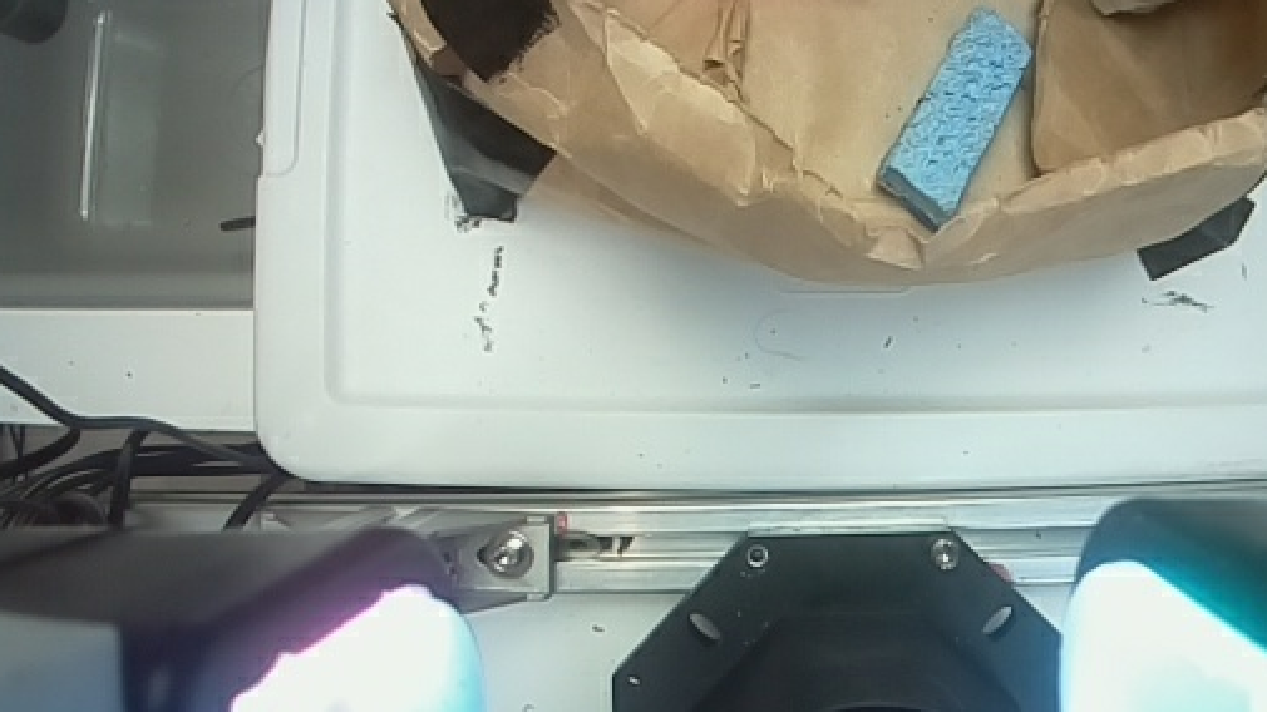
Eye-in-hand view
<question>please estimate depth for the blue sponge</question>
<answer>10.4 inches</answer>
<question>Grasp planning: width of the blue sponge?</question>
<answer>1.0 inches</answer>
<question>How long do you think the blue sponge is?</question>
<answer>2.7 inches</answer>
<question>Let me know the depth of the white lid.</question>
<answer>11.0 inches</answer>
